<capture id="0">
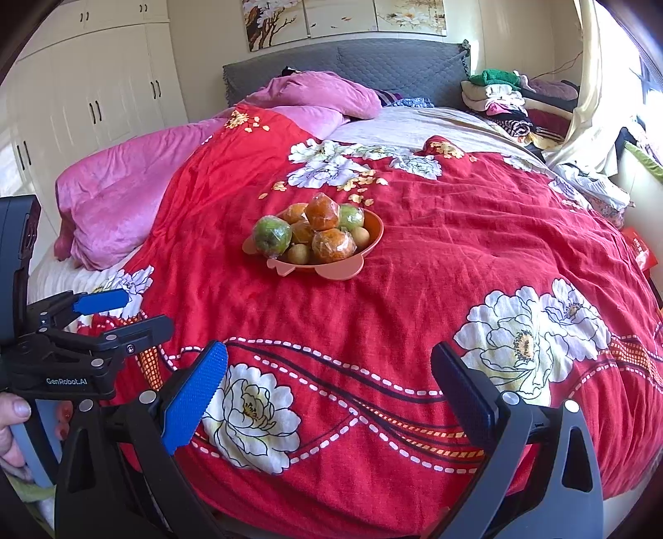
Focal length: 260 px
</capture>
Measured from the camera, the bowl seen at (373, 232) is eleven inches away.
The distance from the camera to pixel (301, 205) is thirteen inches.
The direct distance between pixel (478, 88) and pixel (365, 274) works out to seventy-four inches.
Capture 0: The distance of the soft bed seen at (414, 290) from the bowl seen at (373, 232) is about four inches.
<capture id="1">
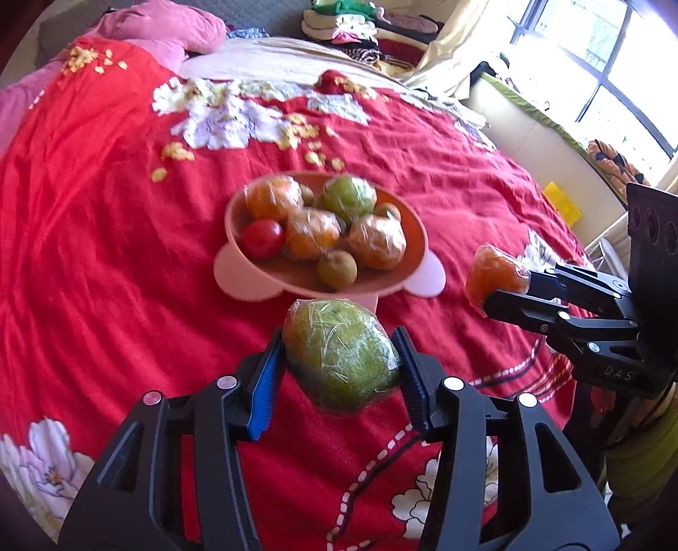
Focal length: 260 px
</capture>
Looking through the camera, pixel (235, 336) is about six inches away.
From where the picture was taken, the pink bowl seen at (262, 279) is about six inches away.
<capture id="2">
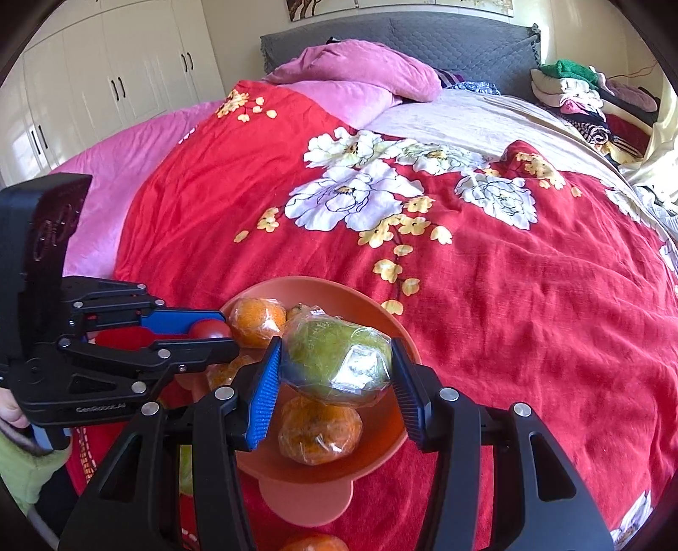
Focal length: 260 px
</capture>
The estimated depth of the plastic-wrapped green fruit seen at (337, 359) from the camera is four inches.
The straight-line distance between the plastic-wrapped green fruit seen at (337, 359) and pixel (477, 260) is six inches.
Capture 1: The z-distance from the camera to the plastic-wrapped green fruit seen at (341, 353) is four inches.
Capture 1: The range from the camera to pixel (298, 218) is seven inches.
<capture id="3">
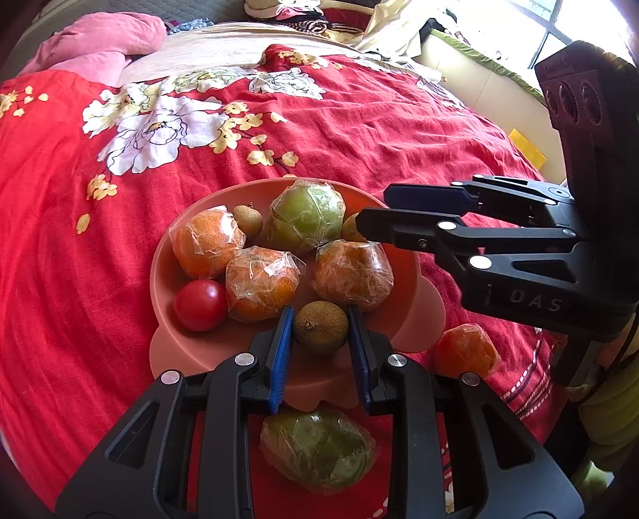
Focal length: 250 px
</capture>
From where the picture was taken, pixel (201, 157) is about seven inches away.
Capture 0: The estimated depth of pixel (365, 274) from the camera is ten inches.
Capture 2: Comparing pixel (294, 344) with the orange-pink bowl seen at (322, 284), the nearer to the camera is pixel (294, 344).
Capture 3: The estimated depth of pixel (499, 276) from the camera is two inches.
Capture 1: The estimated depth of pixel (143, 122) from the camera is nine inches.
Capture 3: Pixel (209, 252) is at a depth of five inches.
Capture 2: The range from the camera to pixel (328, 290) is seven inches.
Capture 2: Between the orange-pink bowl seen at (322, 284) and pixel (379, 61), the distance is thirty-two inches.
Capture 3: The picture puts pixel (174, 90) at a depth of ten inches.
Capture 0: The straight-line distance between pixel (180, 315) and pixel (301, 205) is eight inches.
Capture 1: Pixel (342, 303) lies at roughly four inches from the camera.
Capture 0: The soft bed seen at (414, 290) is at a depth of nine inches.
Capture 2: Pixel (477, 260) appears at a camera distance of seven inches.
